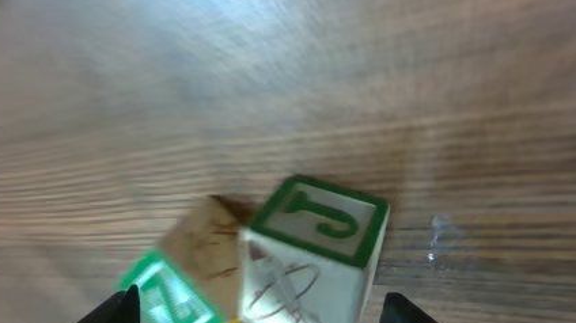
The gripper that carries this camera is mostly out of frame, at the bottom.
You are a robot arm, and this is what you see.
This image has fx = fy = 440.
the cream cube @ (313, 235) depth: 0.107 meters.
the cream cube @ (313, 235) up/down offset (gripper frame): 0.008 meters up.
